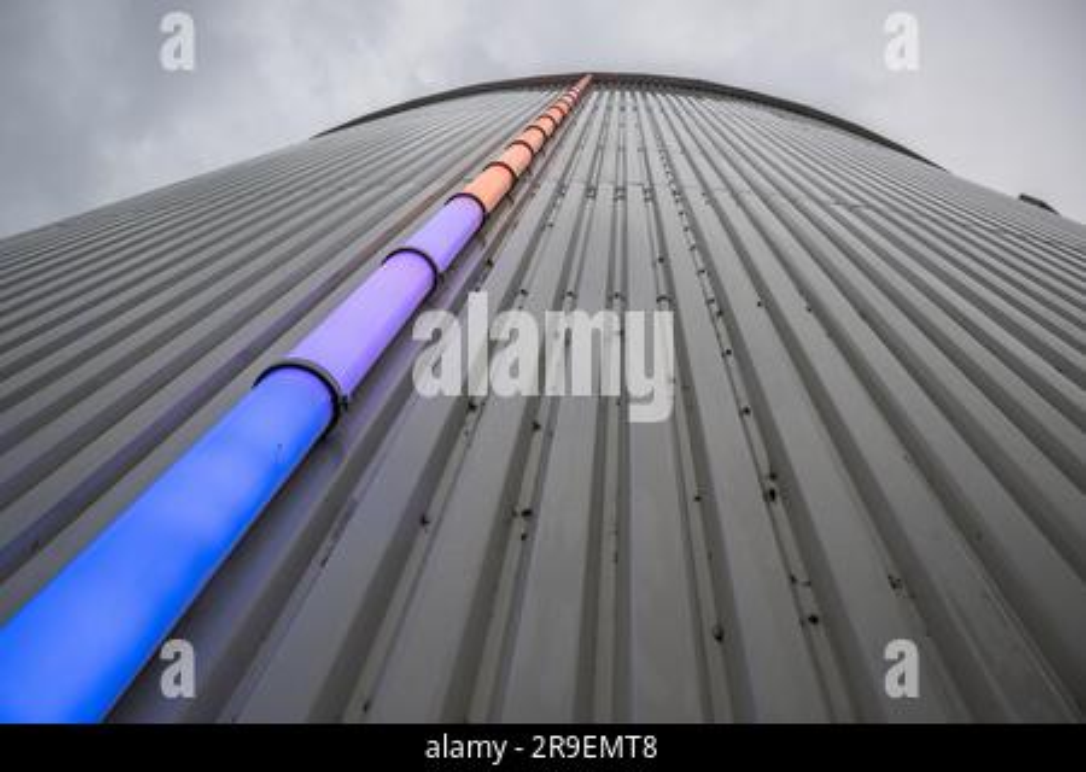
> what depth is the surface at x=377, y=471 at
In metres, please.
2.530 m
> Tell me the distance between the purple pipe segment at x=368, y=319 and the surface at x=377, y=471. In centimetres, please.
69.8 cm
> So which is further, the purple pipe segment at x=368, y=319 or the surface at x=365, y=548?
the purple pipe segment at x=368, y=319
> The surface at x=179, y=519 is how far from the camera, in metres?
1.995 m
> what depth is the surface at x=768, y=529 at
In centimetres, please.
231.5 cm
